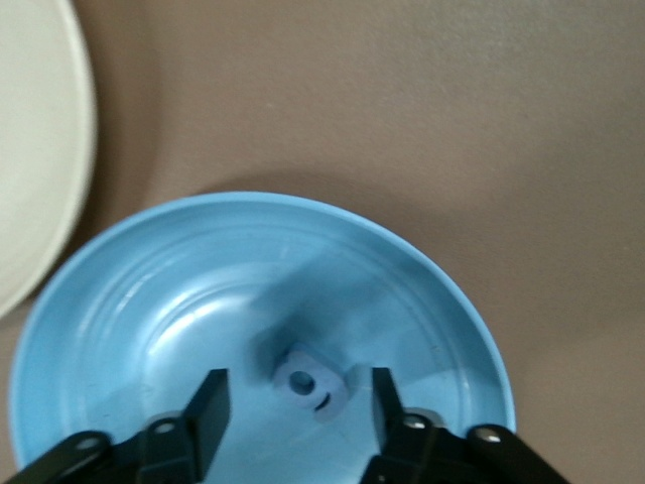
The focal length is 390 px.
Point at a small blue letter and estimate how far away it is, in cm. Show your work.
Location: (307, 383)
Opposite edges: (281, 361), (341, 409)
Apparent size = √((341 - 281)² + (409 - 361)²) = 77 px
Real size ≈ 3.3 cm
Distance from the camera = focal length × real size / apparent size = 390 × 3.3 / 77 = 16.7 cm
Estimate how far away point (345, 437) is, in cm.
17.5
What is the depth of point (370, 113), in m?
0.153
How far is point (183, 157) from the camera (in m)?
0.160
